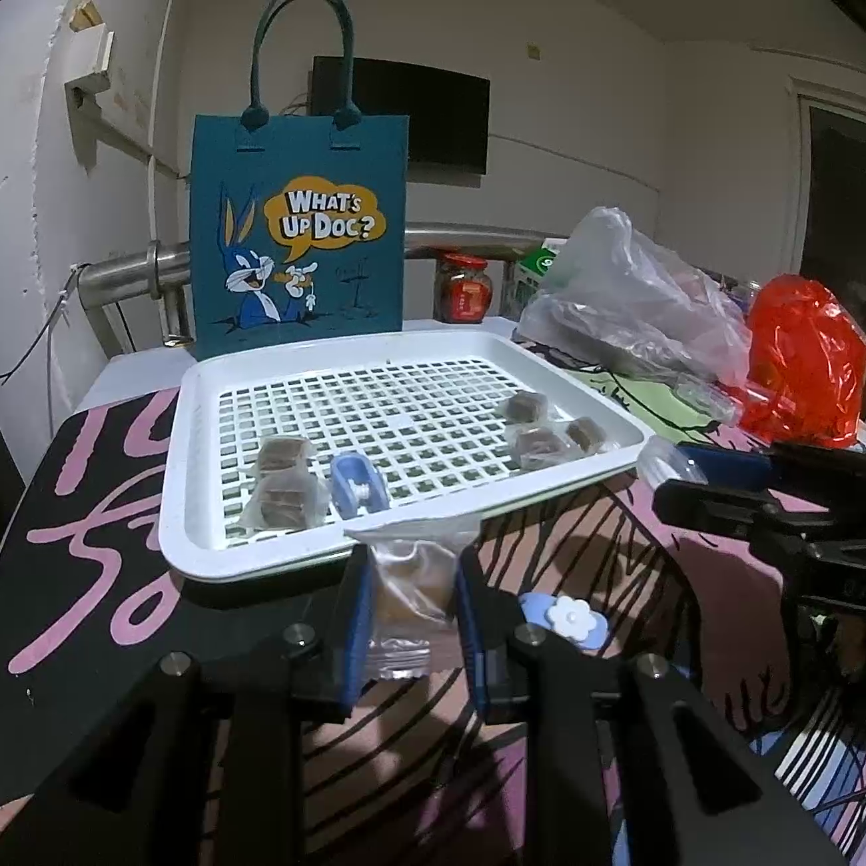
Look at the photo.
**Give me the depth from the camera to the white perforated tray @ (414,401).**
13.3 in.

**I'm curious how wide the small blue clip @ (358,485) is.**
1.1 in.

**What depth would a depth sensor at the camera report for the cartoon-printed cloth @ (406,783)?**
4.4 in.

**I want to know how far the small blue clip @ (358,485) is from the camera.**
8.3 in.

